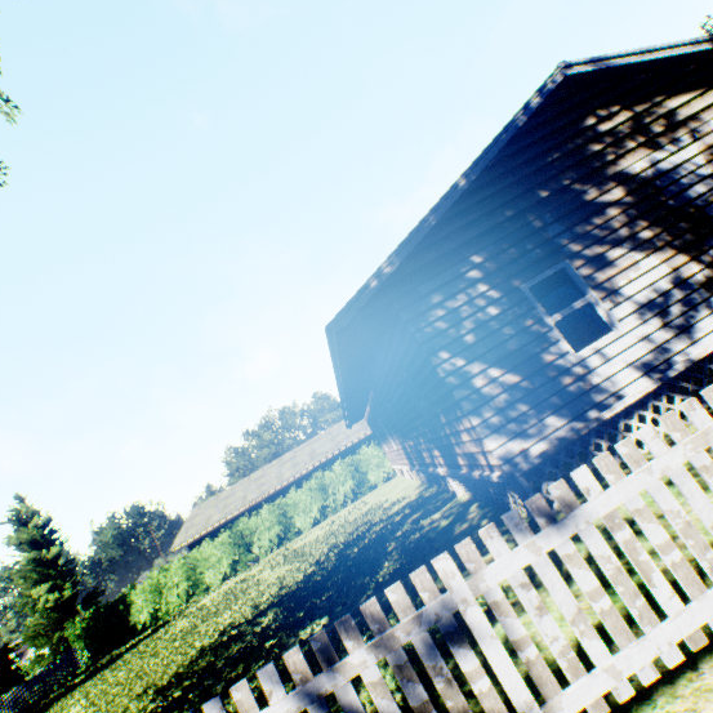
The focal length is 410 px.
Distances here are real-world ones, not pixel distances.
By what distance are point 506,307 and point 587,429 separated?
2.38m

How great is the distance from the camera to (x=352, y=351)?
9089 mm

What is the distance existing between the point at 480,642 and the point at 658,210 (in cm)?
843

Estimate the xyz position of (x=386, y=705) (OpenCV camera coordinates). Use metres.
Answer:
(0.18, 2.17, 2.57)

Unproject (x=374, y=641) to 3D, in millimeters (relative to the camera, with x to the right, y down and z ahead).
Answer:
(110, 1808, 2617)

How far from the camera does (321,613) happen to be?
8.55 m

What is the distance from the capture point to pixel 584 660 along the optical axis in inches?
133

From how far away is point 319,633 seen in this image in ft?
8.74

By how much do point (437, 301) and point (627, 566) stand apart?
4.59 m

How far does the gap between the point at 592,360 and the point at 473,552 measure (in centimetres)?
555

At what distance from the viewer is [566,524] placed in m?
2.79

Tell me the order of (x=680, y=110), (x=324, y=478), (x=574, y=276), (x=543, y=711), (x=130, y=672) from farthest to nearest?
(x=324, y=478) → (x=130, y=672) → (x=680, y=110) → (x=574, y=276) → (x=543, y=711)

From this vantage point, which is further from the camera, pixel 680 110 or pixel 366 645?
pixel 680 110

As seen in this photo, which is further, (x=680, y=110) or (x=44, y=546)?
(x=44, y=546)

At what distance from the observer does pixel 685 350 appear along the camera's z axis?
720cm

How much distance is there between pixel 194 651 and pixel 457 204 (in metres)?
13.3

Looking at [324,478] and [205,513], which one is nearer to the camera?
[324,478]

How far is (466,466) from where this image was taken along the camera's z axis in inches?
346

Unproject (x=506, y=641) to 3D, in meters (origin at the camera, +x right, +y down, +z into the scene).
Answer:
(1.49, 2.86, 4.19)

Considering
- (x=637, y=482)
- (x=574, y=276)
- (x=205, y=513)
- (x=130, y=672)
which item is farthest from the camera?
(x=205, y=513)

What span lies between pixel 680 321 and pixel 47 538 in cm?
3672

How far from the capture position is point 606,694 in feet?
9.79

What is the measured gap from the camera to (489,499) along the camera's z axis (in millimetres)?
8965
